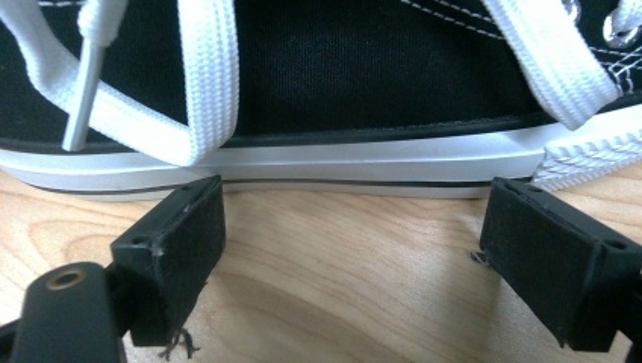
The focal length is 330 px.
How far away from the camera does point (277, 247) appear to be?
10.1 centimetres

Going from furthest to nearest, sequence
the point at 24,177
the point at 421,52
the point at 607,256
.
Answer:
the point at 24,177
the point at 421,52
the point at 607,256

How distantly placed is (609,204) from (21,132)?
17.9cm

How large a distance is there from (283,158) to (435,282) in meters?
0.057

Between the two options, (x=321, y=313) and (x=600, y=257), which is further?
(x=321, y=313)

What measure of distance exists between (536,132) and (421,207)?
0.126ft

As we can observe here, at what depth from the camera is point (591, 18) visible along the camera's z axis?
7.6cm

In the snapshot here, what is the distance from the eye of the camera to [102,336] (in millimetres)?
44

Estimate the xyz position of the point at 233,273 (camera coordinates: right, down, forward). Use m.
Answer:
(-0.026, 0.027, 0.098)

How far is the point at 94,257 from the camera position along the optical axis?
0.328 ft

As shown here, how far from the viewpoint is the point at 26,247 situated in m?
0.101

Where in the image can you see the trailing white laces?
(205, 83)

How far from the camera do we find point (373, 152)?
0.086m

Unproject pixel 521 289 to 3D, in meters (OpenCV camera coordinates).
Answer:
(0.046, 0.025, 0.075)

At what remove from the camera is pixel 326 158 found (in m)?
0.088

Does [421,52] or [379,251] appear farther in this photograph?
[379,251]

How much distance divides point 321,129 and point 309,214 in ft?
0.105

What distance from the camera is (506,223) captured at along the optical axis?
3.12 inches
